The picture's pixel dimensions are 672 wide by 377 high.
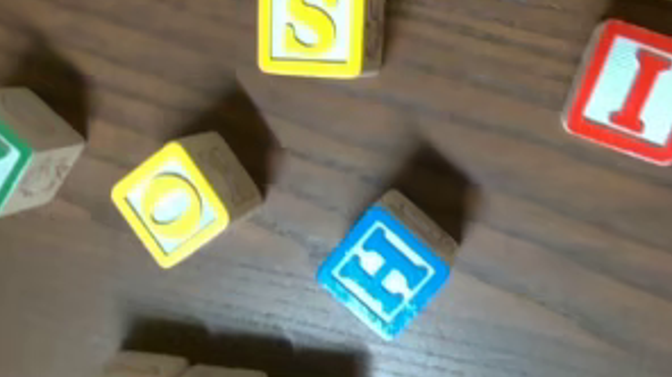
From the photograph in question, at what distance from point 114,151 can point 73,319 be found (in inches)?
2.67

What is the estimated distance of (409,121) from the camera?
0.235m

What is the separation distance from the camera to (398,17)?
231 millimetres

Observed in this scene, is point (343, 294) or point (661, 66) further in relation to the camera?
point (343, 294)

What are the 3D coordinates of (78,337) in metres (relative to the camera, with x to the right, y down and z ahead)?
(-0.097, 0.057, 0.279)

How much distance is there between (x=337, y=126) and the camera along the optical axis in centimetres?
24.1

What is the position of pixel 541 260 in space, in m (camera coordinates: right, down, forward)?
(0.066, 0.023, 0.231)

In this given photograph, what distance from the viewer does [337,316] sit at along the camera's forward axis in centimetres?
25.2

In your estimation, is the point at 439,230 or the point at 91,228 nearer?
the point at 439,230

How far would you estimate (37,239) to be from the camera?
0.276 metres

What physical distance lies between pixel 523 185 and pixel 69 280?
0.168 metres

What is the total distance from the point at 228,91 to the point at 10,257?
109 millimetres

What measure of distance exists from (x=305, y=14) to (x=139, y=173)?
0.070m

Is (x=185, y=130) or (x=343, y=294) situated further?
(x=185, y=130)

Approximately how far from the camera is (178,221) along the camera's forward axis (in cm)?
22.7

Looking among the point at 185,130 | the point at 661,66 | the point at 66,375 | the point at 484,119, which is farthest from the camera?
the point at 66,375

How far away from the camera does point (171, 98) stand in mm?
254

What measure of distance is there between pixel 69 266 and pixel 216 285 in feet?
0.190

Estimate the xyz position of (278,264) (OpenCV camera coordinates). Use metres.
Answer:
(-0.020, 0.027, 0.254)

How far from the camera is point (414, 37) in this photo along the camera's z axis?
230 millimetres

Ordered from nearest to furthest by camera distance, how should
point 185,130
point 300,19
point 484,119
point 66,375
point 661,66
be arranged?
point 661,66 < point 300,19 < point 484,119 < point 185,130 < point 66,375

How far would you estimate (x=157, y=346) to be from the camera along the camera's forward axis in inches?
10.69
